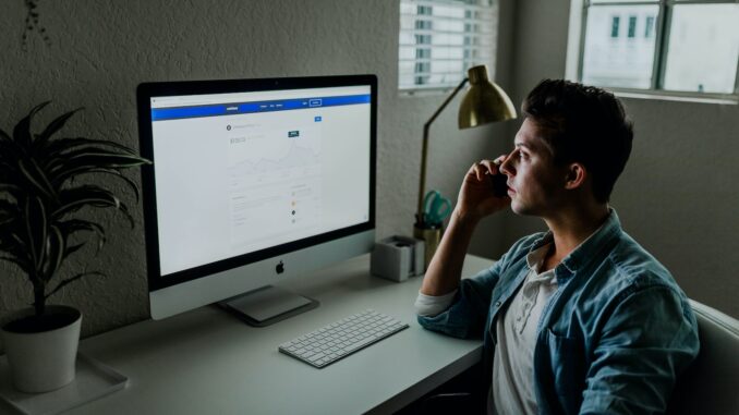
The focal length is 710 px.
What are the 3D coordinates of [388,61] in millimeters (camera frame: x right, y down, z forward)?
(60, -458, 2229)

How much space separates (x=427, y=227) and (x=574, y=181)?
74 cm

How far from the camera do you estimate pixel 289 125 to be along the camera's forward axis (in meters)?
1.66

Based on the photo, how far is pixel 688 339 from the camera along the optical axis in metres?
1.23

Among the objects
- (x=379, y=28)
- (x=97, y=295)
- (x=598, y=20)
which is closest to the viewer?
(x=97, y=295)

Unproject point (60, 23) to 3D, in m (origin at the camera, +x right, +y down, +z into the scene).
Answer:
(-0.63, -0.37, 1.44)

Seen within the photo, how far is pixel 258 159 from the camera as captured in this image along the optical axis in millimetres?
1608

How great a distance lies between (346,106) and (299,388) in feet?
2.45

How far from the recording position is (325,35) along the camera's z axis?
2.00 metres

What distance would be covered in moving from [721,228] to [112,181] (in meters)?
1.89

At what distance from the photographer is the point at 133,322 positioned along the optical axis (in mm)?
1686

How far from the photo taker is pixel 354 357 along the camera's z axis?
58.6 inches

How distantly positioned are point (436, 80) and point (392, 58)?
304mm

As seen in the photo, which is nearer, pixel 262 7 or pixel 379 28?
pixel 262 7

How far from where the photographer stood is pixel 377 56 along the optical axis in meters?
2.19

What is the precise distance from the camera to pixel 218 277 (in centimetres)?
157

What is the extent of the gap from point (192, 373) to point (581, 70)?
191cm

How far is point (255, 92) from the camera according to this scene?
5.14 feet

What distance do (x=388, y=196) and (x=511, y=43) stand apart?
875 mm

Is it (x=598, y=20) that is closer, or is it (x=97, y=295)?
(x=97, y=295)

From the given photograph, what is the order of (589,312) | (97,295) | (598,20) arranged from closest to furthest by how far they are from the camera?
(589,312) < (97,295) < (598,20)

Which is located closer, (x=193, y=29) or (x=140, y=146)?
(x=140, y=146)

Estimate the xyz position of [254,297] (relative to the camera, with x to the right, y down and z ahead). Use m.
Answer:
(-0.29, 0.23, 1.79)
